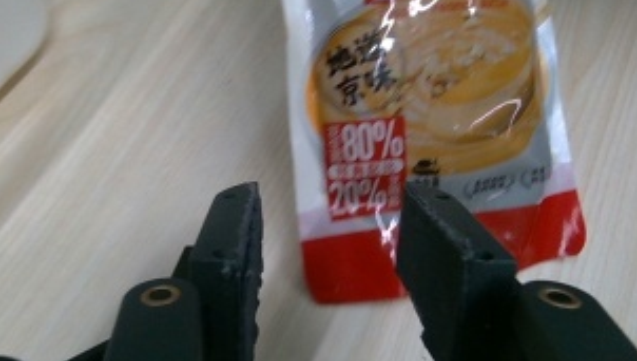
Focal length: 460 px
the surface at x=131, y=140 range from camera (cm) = 15.2
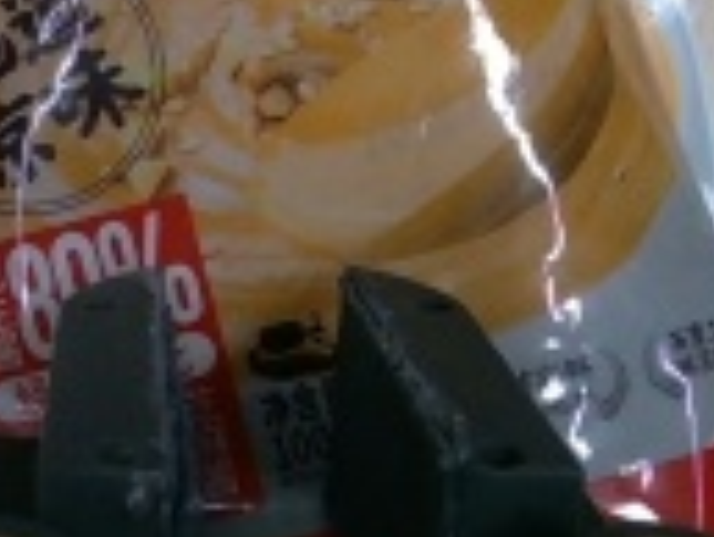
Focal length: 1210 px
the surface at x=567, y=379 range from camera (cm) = 9.7
